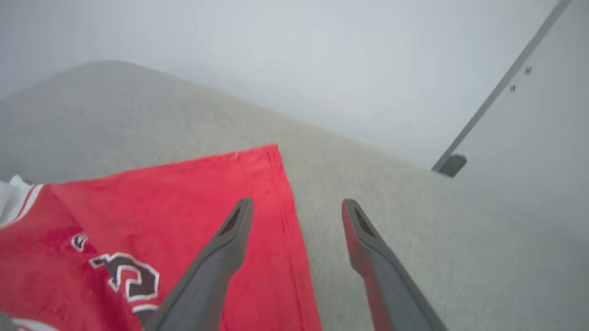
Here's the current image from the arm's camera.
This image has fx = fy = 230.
| distance camera to the surface at (480,301) | 9 in |
| the surface at (205,167) distance to camera | 12 in |
| depth to the red cloth @ (161,206) | 10 in |
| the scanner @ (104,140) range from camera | not in the image |
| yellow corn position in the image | yellow corn not found |
